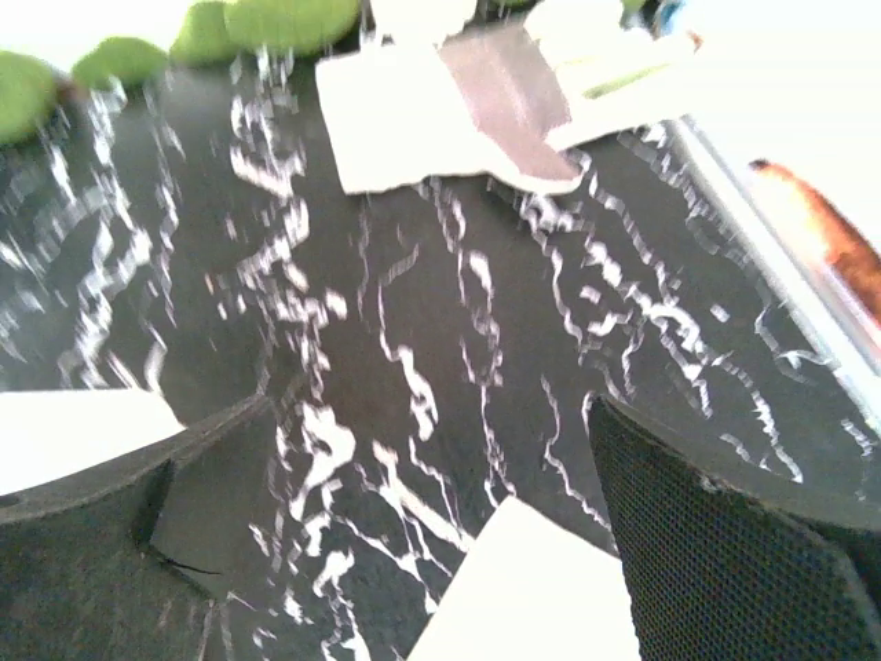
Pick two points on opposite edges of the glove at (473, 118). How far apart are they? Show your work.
Actual size ≈ 24.8 cm
Opposite edges: (335, 156), (686, 61)
Size in the image = √((686 - 335)² + (156 - 61)²) = 364 px
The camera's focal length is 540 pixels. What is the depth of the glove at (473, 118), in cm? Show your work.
Distance from the camera = focal length · actual size / size in the image = 540 · 24.8 / 364 = 36.8 cm
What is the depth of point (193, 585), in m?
0.100
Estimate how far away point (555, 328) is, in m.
0.299
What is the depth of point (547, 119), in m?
0.356
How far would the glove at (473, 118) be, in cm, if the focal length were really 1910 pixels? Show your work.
Distance from the camera = focal length · actual size / size in the image = 1910 · 24.8 / 364 = 130.1 cm
